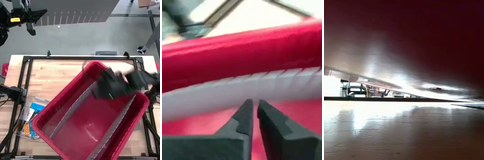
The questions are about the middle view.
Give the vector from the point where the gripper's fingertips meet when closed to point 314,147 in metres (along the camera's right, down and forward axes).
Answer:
(0.009, 0.000, -0.069)

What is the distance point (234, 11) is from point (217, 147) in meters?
0.758

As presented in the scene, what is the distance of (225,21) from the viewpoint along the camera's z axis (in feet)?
2.273

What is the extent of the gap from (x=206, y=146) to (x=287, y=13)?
0.683 m

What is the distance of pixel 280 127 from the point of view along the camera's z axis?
0.066m

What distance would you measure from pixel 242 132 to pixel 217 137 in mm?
27

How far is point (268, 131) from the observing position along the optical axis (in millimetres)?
83

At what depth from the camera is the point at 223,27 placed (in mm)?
679

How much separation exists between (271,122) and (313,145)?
37 millimetres

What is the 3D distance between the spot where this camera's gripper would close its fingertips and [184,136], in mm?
78

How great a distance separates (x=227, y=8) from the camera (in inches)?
28.13

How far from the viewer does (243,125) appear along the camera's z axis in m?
0.066

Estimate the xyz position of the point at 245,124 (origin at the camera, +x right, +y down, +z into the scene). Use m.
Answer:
(0.002, 0.021, 0.068)

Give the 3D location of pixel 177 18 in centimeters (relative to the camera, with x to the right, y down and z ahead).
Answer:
(-23.8, -22.6, 52.9)

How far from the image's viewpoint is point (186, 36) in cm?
58.0

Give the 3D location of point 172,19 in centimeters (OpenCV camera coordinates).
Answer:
(-25.4, -22.3, 53.0)

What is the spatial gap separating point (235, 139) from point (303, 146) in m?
0.025

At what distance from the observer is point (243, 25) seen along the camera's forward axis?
0.650m

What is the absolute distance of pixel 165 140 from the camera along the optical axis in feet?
0.116
